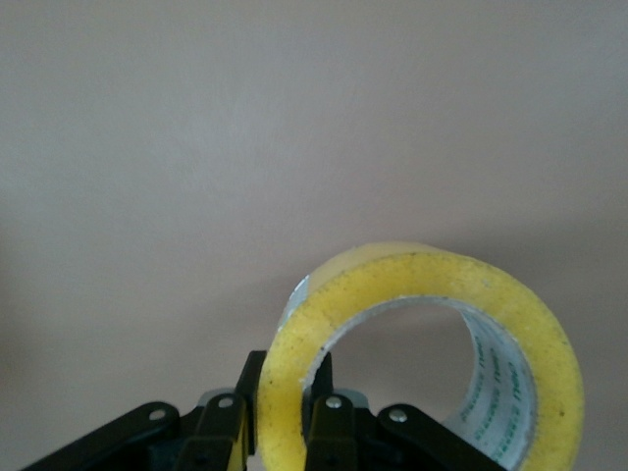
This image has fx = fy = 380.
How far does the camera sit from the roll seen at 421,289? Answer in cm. About 13.1 cm.
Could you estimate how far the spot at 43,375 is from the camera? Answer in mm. About 296 mm.
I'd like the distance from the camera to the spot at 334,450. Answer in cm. About 9.0 cm.
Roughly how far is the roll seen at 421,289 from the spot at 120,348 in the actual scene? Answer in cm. About 25.0 cm.
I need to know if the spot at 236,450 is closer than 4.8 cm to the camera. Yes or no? No.
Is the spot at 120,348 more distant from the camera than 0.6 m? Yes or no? No.
